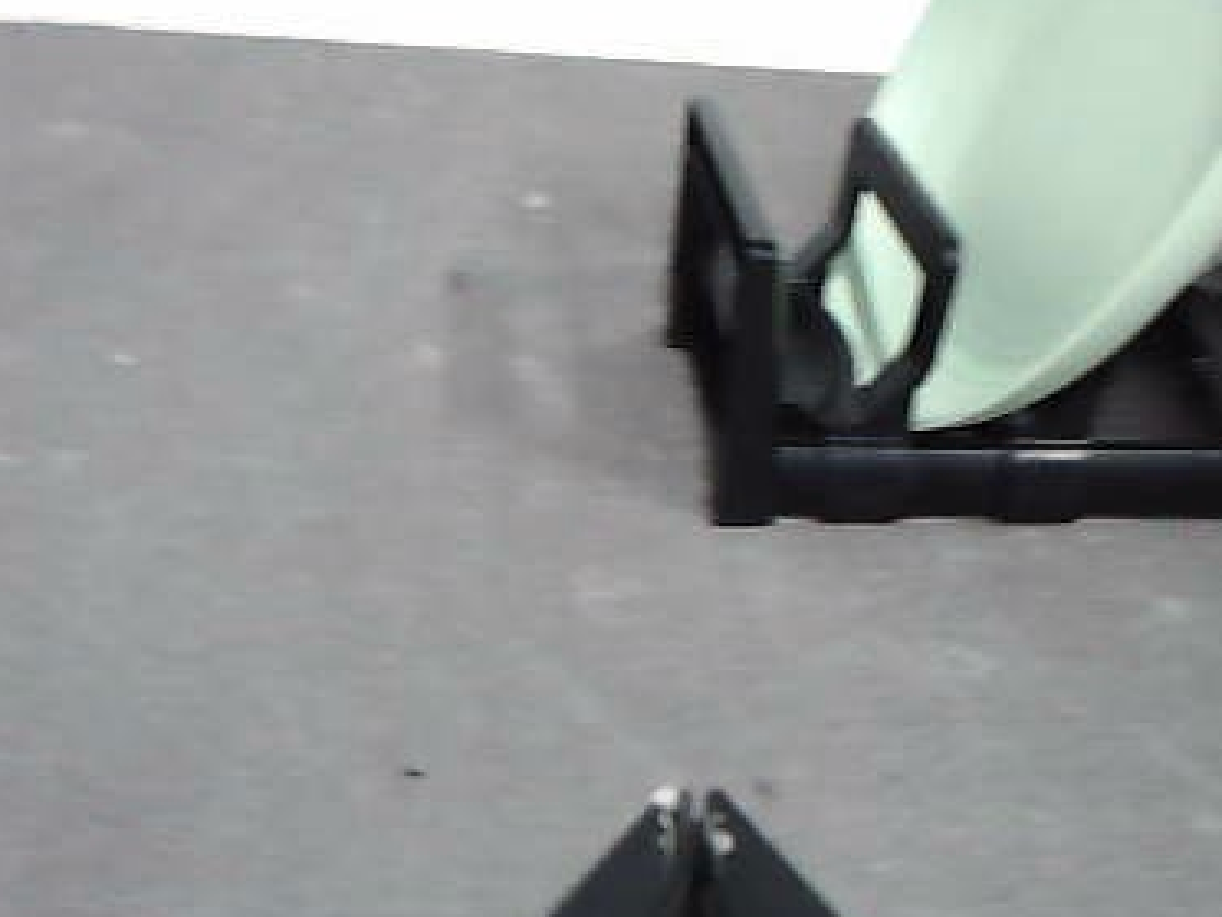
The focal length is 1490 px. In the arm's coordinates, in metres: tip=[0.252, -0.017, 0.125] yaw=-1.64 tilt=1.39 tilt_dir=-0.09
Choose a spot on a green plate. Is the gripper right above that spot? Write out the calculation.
Green plate: pixel (1095, 96)
Spot straight below the gripper: below the picture
Gap right in the picture ≈ 0.114 m
Gap up in the picture ≈ 0.325 m
Picture right, in the arm's axes = (cos(yaw), sin(yaw)) = (cos(-1.64), sin(-1.64)) = (-0.069, -0.998)
Picture up, in the arm's axes = (-sin(yaw), cos(yaw)) = (0.998, -0.069)
Move = gap right × picture right + gap up × picture up = 0.114 × (-0.069, -0.998) + 0.325 × (0.998, -0.069) = (0.316, -0.136) m
Target = tip + move = (0.252, -0.017) + (0.316, -0.136) = (0.568, -0.153) m
Length of the move = √(0.316² + (-0.136)²) = 0.344 m
Lined up (within 0.02 m)? 0.344 ≥ 0.02, so no
